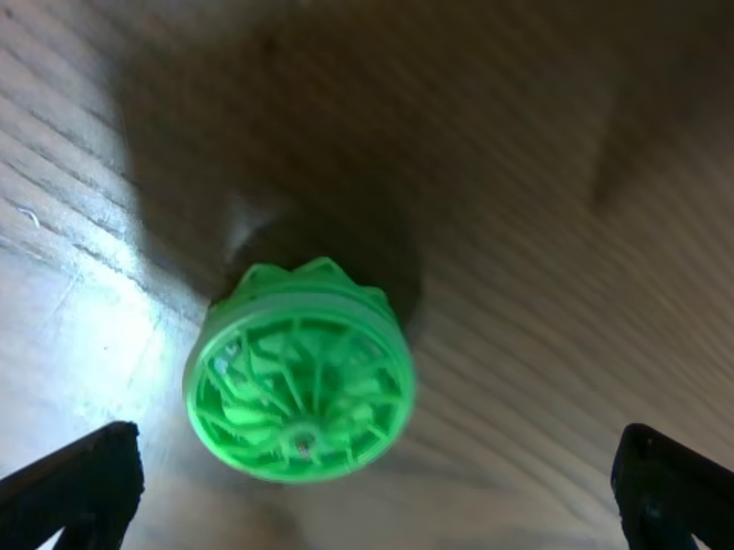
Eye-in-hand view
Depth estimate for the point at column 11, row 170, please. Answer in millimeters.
103
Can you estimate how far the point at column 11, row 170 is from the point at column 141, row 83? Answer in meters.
0.034
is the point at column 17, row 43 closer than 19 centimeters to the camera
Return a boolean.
true
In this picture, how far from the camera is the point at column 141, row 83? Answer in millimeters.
99
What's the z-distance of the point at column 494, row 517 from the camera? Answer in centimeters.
17.5
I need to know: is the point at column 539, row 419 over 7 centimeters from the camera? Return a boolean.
true
